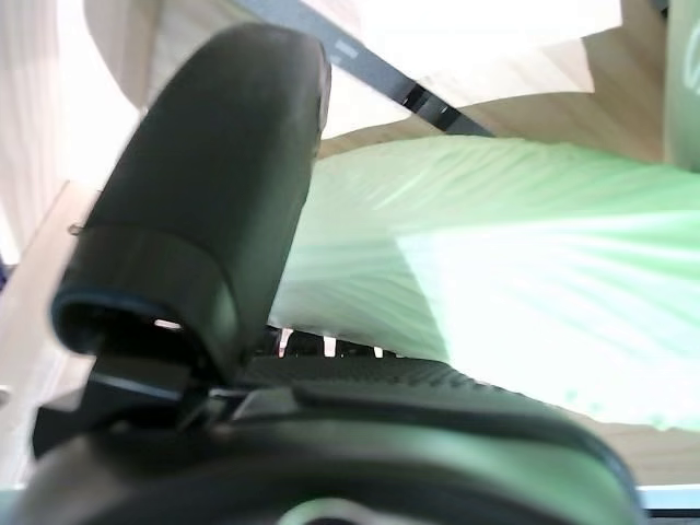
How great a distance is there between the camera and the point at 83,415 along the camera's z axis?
0.167ft

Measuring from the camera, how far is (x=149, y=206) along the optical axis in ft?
0.180

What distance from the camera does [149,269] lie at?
50 mm

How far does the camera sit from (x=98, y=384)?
0.050 metres

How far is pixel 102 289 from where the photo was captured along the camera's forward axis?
4.9 cm

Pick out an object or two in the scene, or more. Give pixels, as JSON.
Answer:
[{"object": "ribbed green leaf", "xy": [469, 286]}]

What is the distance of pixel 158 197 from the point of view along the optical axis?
0.056 m
